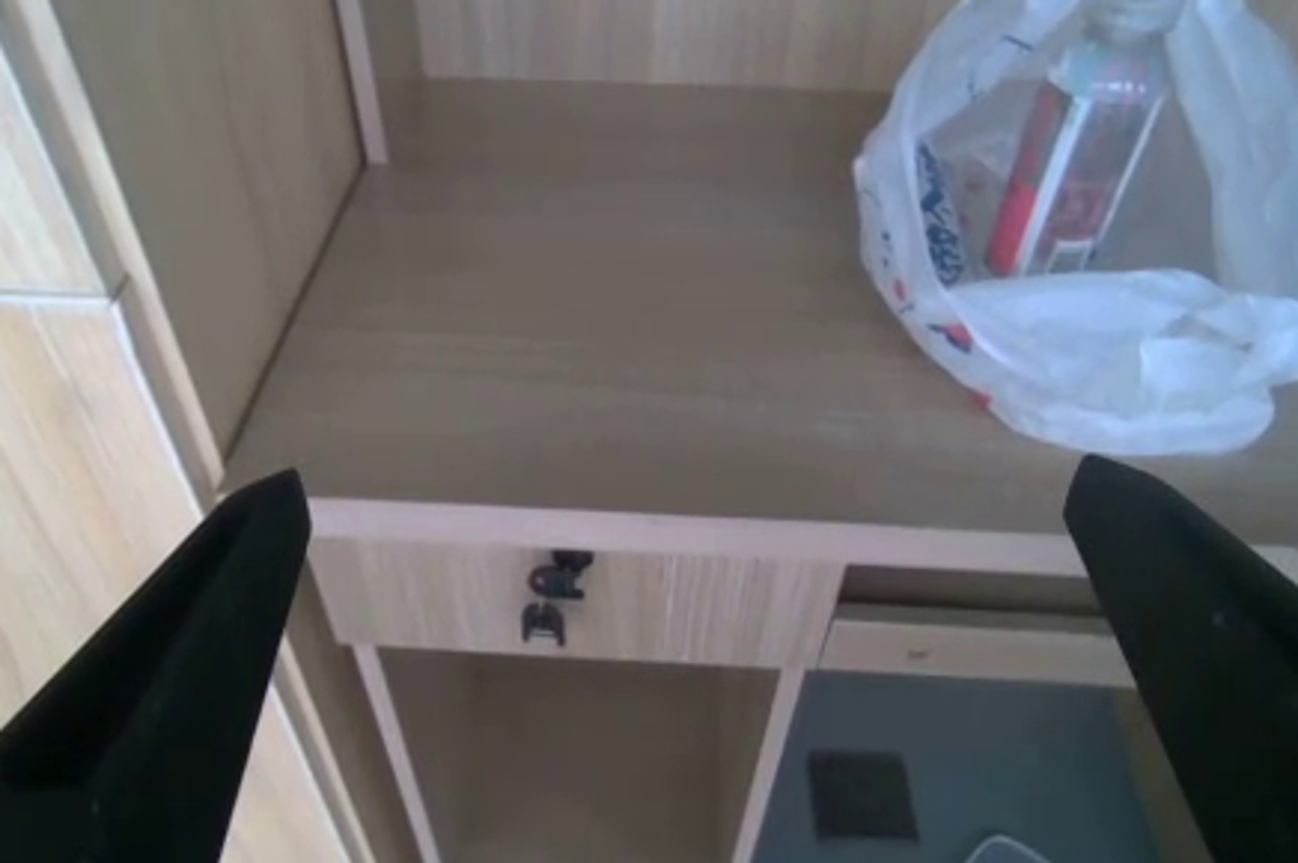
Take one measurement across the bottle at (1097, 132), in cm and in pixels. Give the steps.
Real span ≈ 5.7 cm
Opposite edges: (1031, 106), (1141, 150)
Span in pixels = √((1141 - 1031)² + (150 - 106)²) = 118 px
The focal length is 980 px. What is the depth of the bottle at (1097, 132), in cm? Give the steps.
Distance = focal length · real span / span in pixels = 980 · 5.7 / 118 = 47.3 cm
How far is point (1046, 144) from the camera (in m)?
0.485
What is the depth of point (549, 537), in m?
0.503
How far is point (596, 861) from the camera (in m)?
0.905
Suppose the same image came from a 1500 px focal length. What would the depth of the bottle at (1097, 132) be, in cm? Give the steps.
Distance = focal length · real span / span in pixels = 1500 · 5.7 / 118 = 72.5 cm
